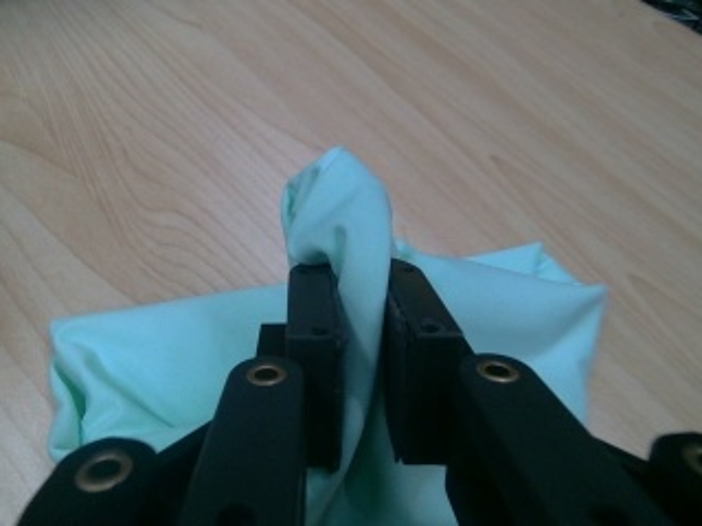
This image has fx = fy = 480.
Q1. How far is the mint-green cloth at (501, 318) from me, looking through this camera?
A1. 172 millimetres

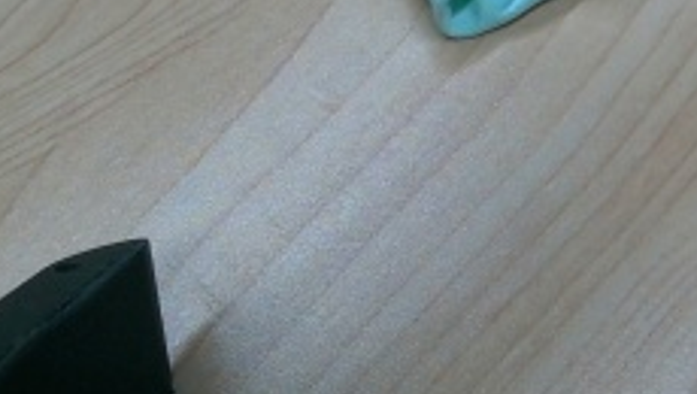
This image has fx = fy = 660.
Q2. How far is the point at (325, 62) from me, looking through this camera?
A2. 123 millimetres

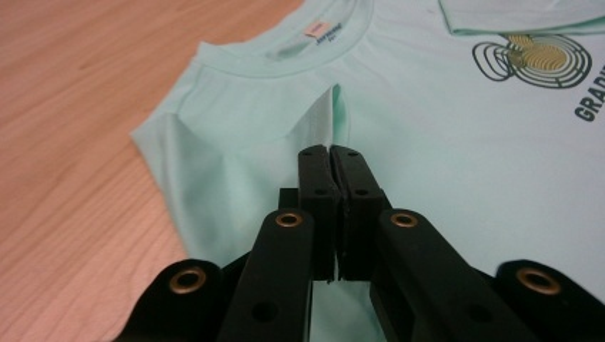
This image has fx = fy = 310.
Q3. How far is the point at (196, 19) from me, looking through this camera?
A3. 211 millimetres

